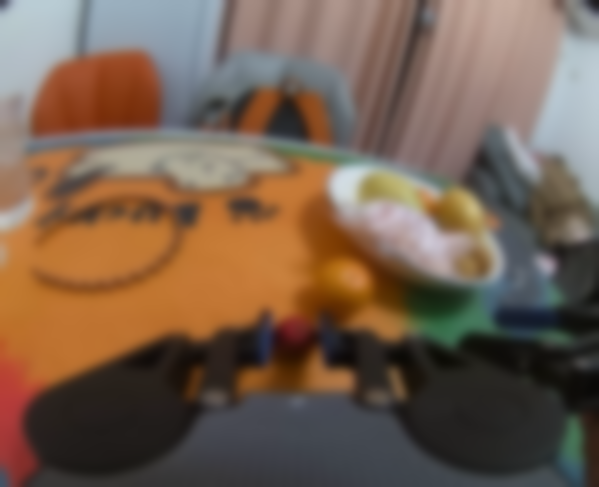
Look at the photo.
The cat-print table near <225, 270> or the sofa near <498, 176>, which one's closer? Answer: The cat-print table.
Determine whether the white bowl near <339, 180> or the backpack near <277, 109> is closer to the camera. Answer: The white bowl.
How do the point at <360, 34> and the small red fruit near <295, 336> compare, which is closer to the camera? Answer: The small red fruit near <295, 336>.
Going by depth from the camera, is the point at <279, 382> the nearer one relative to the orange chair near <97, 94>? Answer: Yep.
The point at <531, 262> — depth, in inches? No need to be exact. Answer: Around 13 in.
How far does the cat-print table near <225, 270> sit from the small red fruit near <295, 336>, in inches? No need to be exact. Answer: Around 4 in.
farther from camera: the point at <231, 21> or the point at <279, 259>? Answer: The point at <231, 21>.
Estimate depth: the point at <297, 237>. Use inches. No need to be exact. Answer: Around 10 in.
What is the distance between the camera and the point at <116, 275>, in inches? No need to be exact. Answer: Around 7 in.
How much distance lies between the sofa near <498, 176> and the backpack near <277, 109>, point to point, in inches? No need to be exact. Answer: Around 71 in.
